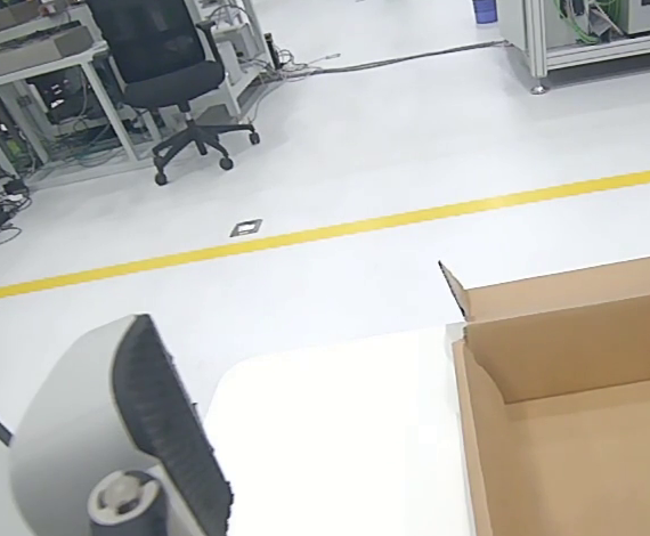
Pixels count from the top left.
From the lens, the point at (617, 477) is about 0.30 m away.
The z-distance from the camera to the point at (224, 146) is 3.46 m.
The point at (115, 151) is at a depth of 3.85 m.
Between the point at (350, 76) and the point at (496, 119), the one lying at greater depth is the point at (350, 76).
